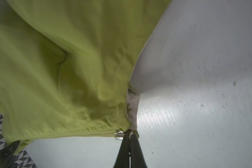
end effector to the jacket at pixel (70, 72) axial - 5.8 centimeters.
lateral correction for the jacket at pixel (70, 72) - Left.
